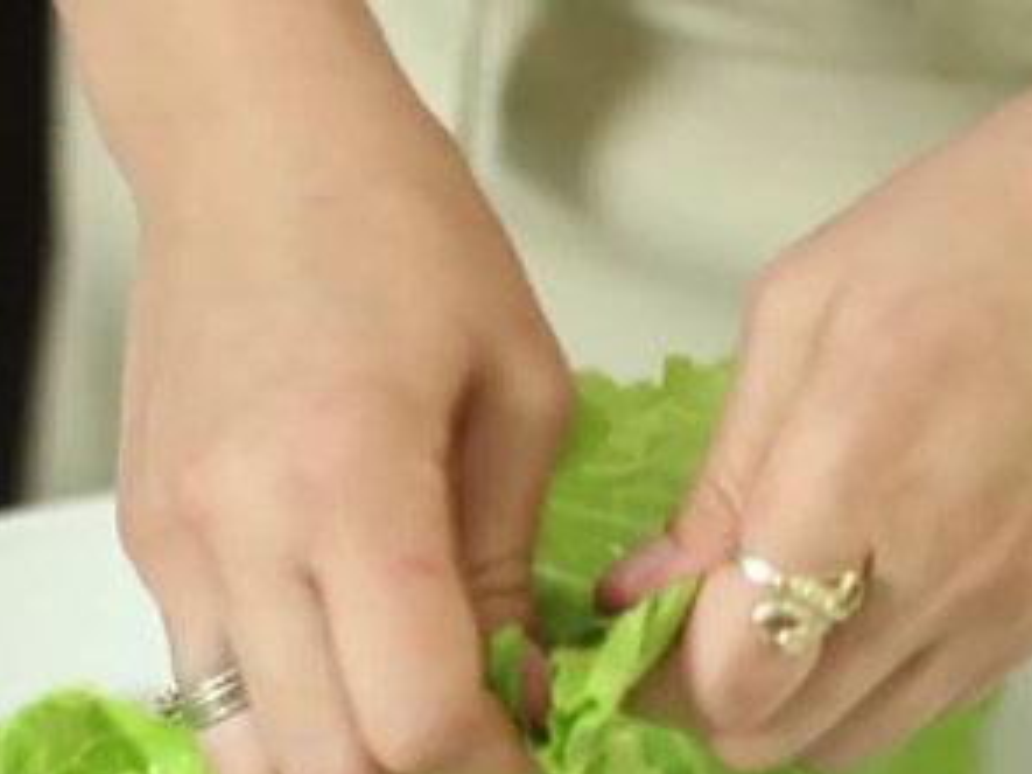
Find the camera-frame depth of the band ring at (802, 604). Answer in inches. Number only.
36.0
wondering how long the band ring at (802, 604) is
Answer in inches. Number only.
0.7
